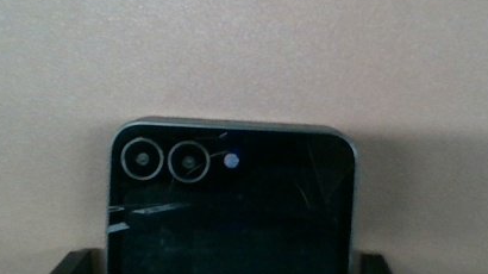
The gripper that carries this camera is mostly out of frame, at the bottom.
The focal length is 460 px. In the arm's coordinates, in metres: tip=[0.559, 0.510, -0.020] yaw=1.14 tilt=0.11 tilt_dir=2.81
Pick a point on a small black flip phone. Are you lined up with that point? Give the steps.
Small black flip phone: at (229, 251)
Going straight down, the gripper lands at: (230, 266)
Error right in the image: about 0.002 m
Error up in the image: about 0.016 m
Image right, in the arm's axes = (cos(yaw), sin(yaw)) = (cos(1.14), sin(1.14)) = (0.418, 0.909)
Image up, in the arm's axes = (-sin(yaw), cos(yaw)) = (-0.909, 0.418)
Move = error right * image right + error up * image up = 0.002 * (0.418, 0.909) + 0.016 * (-0.909, 0.418) = (-0.014, 0.009) m
Goal = tip + move = (0.559, 0.510) + (-0.014, 0.009) = (0.545, 0.519) m
Distance to move = sqrt((-0.014)^2 + 0.009^2) = 0.017 m
Lined up (within 0.02 m)? 0.017 < 0.02, so yes
